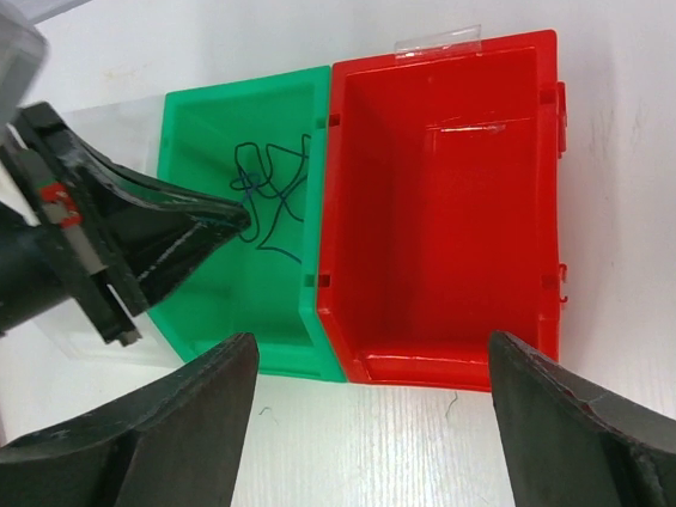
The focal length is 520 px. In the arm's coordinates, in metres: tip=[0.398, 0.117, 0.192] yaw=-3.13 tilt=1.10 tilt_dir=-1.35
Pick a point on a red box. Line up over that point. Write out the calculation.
Red box: pixel (442, 266)
Going straight down, the gripper lands at: (467, 354)
Gap right in the image ~ -0.023 m
Gap up in the image ~ 0.057 m
Image right, in the arm's axes = (cos(yaw), sin(yaw)) = (cos(-3.13), sin(-3.13)) = (-1.000, -0.012)
Image up, in the arm's axes = (-sin(yaw), cos(yaw)) = (0.012, -1.000)
Move = gap right * image right + gap up * image up = -0.023 * (-1.000, -0.012) + 0.057 * (0.012, -1.000) = (0.024, -0.057) m
New position = tip + move = (0.398, 0.117) + (0.024, -0.057) = (0.422, 0.060) m
Length of the move = sqrt(0.024**2 + (-0.057)**2) = 0.062 m
Lined up before the move (within 0.02 m)? 0.062 >= 0.02, so no
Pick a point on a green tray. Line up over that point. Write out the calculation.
Green tray: pixel (248, 292)
Going straight down, the gripper lands at: (467, 354)
Gap right in the image ~ -0.168 m
Gap up in the image ~ 0.048 m
Image right, in the arm's axes = (cos(yaw), sin(yaw)) = (cos(-3.13), sin(-3.13)) = (-1.000, -0.012)
Image up, in the arm's axes = (-sin(yaw), cos(yaw)) = (0.012, -1.000)
Move = gap right * image right + gap up * image up = -0.168 * (-1.000, -0.012) + 0.048 * (0.012, -1.000) = (0.169, -0.046) m
New position = tip + move = (0.398, 0.117) + (0.169, -0.046) = (0.567, 0.071) m
Length of the move = sqrt(0.169**2 + (-0.046)**2) = 0.175 m
Lined up before the move (within 0.02 m)? 0.175 >= 0.02, so no
